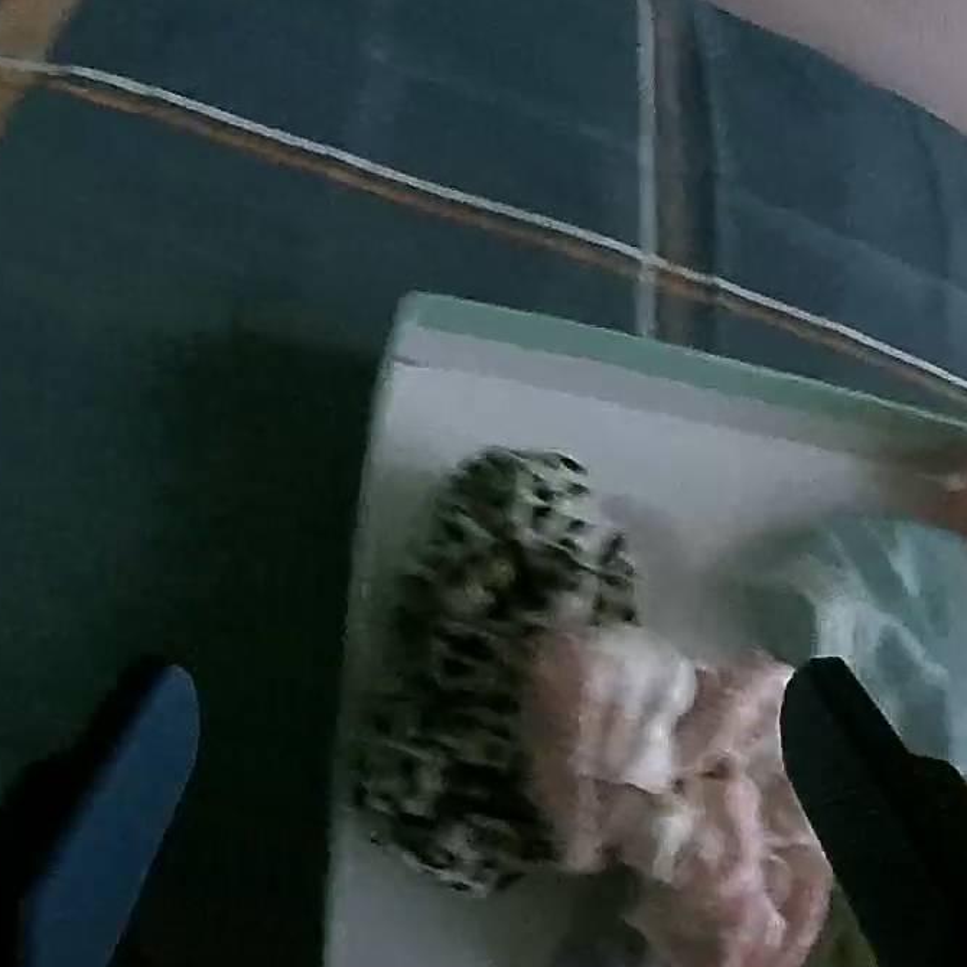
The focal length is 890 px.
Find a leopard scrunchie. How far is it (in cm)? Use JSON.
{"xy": [487, 598], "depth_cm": 16.9}
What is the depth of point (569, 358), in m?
0.214
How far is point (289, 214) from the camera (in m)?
0.224
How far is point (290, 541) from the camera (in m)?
0.195
